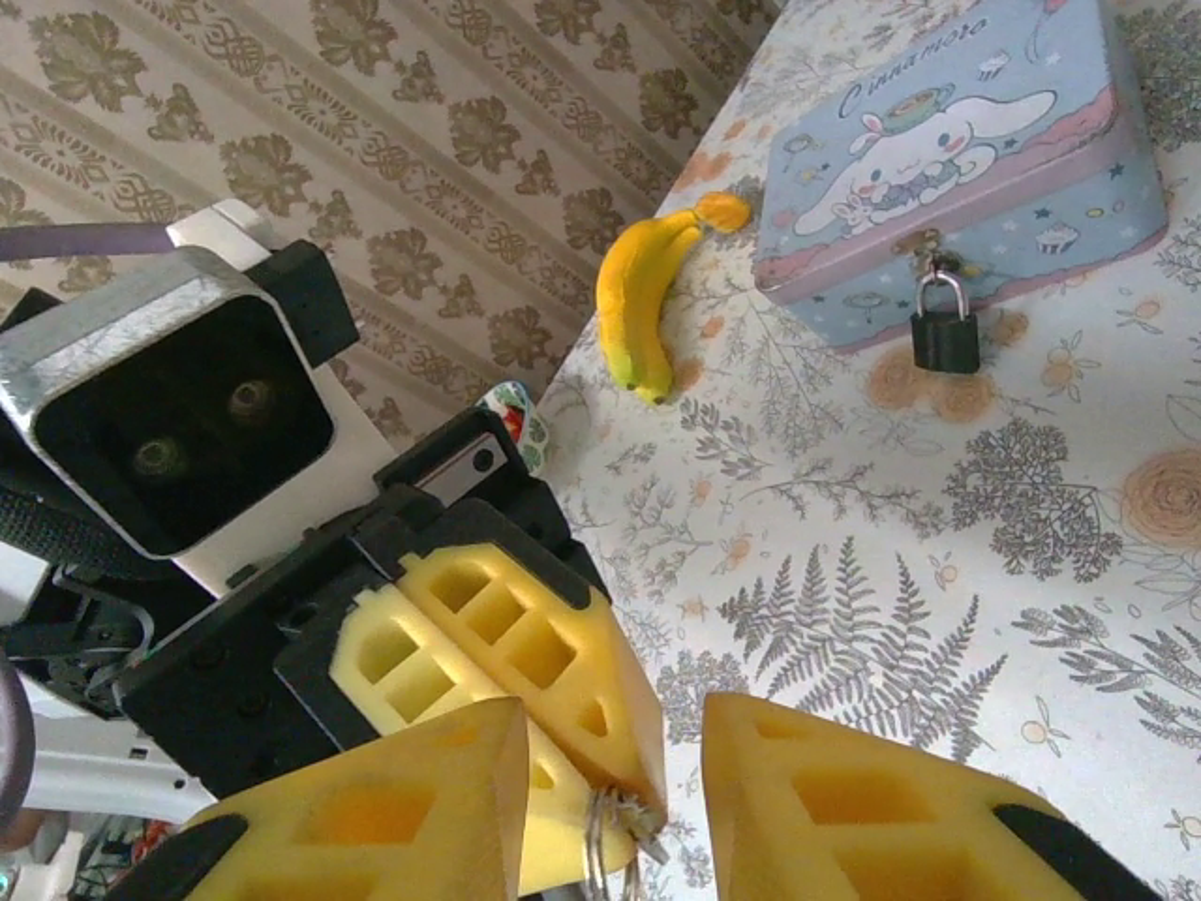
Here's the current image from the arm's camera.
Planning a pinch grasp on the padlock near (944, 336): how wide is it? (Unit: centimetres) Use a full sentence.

A grasp on the padlock near (944, 336) requires a jaw opening of about 2.9 cm.

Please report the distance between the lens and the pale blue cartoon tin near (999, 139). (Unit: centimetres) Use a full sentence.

Measured from the camera, the pale blue cartoon tin near (999, 139) is 31.5 cm away.

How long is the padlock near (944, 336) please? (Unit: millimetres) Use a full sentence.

The maximum extent of the padlock near (944, 336) is roughly 51 mm.

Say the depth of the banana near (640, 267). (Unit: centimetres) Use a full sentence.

From where the picture was taken, the banana near (640, 267) is about 56.9 cm away.

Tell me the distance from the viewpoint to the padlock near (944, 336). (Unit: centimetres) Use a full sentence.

From where the picture was taken, the padlock near (944, 336) is about 35.5 cm away.

